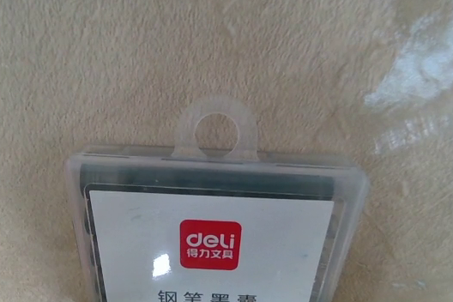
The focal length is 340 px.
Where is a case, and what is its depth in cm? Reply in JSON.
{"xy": [156, 210], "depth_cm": 6.5}
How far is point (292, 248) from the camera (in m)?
0.07
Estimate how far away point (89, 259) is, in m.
0.07
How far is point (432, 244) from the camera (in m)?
0.08
